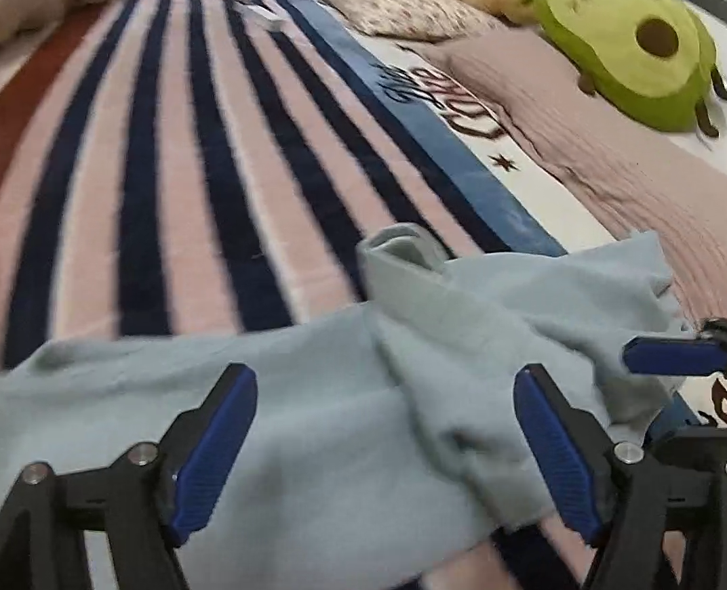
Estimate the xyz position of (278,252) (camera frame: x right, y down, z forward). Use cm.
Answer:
(-5.5, -2.7, 26.2)

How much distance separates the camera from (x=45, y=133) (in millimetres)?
272

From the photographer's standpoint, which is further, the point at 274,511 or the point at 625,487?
the point at 274,511

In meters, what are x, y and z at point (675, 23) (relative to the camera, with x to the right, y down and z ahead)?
(0.532, -0.452, 0.440)

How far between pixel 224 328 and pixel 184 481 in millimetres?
145

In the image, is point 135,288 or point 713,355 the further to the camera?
point 135,288

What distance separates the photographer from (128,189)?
0.26 metres

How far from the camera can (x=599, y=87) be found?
55.0 centimetres

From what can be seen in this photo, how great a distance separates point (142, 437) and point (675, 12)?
0.88m

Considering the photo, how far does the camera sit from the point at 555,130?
1.528 ft

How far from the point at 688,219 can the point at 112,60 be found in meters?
0.71

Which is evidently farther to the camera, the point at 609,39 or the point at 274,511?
the point at 609,39

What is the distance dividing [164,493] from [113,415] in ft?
0.39

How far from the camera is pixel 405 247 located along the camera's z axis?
232 mm

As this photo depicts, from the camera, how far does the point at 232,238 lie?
0.26m

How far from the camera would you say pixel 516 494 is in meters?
0.17

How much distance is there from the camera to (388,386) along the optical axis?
8.08 inches
